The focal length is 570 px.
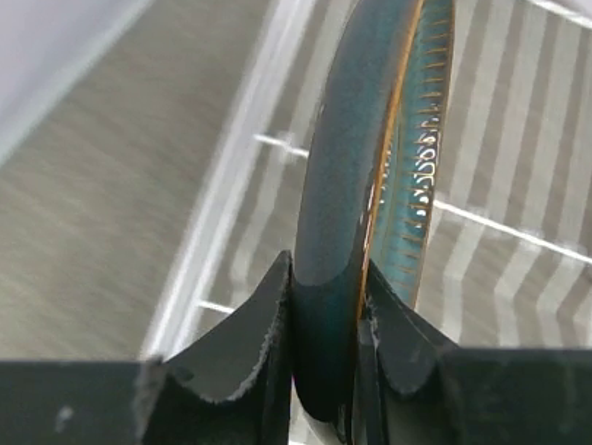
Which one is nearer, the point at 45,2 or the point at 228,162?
the point at 45,2

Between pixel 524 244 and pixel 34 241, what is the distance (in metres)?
0.331

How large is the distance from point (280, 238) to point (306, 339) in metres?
0.272

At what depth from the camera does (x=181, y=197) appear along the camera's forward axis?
1.215 feet

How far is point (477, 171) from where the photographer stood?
417 millimetres

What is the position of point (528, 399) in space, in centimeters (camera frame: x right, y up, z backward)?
(1.4, -1.0, -3.3)

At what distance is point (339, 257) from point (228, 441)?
0.054 metres

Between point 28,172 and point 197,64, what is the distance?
0.409 feet

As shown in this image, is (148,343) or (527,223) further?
(527,223)

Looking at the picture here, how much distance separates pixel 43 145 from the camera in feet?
1.175

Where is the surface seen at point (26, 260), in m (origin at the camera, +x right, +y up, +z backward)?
(-0.157, -0.022, -0.347)

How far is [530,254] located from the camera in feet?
1.368

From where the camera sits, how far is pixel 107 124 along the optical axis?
0.367 m

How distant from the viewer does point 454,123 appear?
0.418 metres

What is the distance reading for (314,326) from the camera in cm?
10.7

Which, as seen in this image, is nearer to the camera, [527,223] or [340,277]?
[340,277]

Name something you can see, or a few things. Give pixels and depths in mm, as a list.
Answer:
- plate (360,162): 101 mm
- rack (543,118): 434 mm

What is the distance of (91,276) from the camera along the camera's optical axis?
353 millimetres
